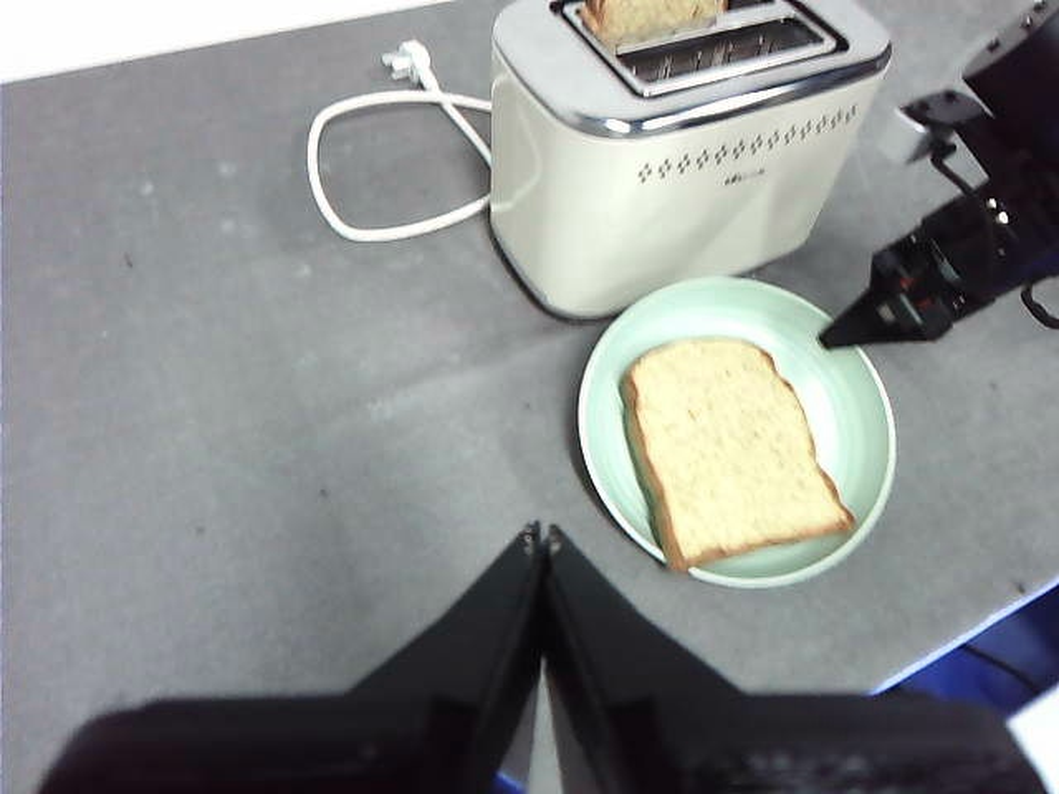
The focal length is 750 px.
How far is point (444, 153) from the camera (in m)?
0.678
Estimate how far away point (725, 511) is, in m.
0.450
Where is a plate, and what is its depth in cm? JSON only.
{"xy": [846, 412], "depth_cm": 51.1}
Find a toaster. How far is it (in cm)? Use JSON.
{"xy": [662, 182], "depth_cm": 45.5}
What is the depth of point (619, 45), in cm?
46.1
